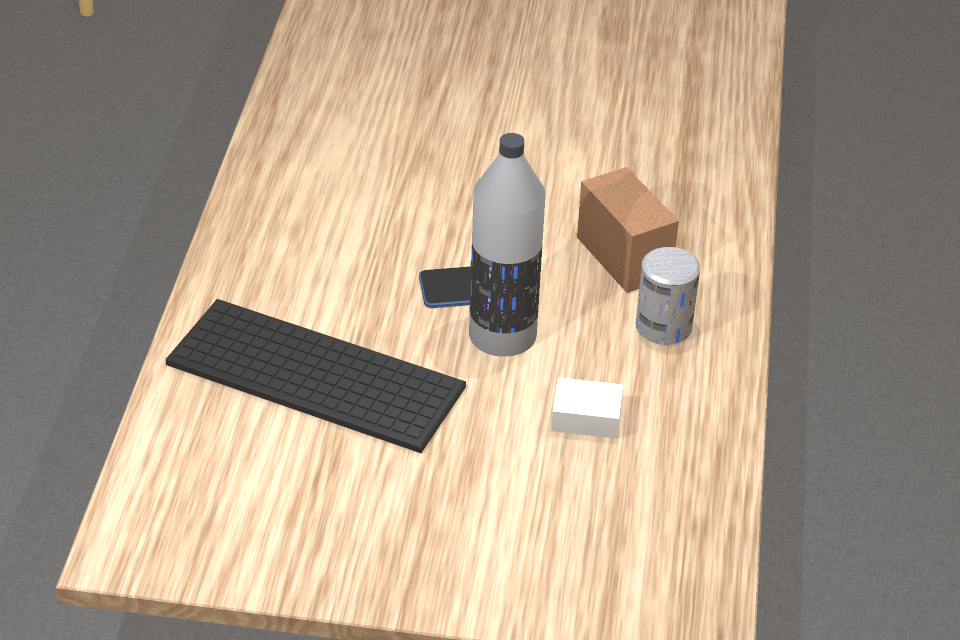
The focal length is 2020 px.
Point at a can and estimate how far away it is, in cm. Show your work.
Pixel: (667, 295)
Edge pixels: (662, 344), (673, 247)
Apparent size = √((673 − 662)² + (344 − 247)²) = 98 px
Actual size ≈ 12.7 cm
Depth = focal length × actual size ÷ apparent size = 2020 × 12.7 ÷ 98 = 261.8 cm
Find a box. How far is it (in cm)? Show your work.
Pixel: (623, 224)
Edge pixels: (590, 252), (653, 195)
Apparent size = √((653 − 590)² + (252 − 195)²) = 85 px
Actual size ≈ 12.0 cm
Depth = focal length × actual size ÷ apparent size = 2020 × 12.0 ÷ 85 = 285.2 cm
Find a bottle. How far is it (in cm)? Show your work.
Pixel: (506, 253)
Edge pixels: (472, 242), (541, 247)
Apparent size = √((541 − 472)² + (247 − 242)²) = 69 px
Actual size ≈ 8.5 cm
Depth = focal length × actual size ÷ apparent size = 2020 × 8.5 ÷ 69 = 248.8 cm
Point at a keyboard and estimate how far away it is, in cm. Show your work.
Pixel: (317, 375)
Edge pixels: (188, 332), (444, 417)
Apparent size = √((444 − 188)² + (417 − 332)²) = 270 px
Actual size ≈ 35.7 cm
Depth = focal length × actual size ÷ apparent size = 2020 × 35.7 ÷ 270 = 267.1 cm
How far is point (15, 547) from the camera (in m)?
3.129
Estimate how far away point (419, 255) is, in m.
2.737
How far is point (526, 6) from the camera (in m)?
3.205
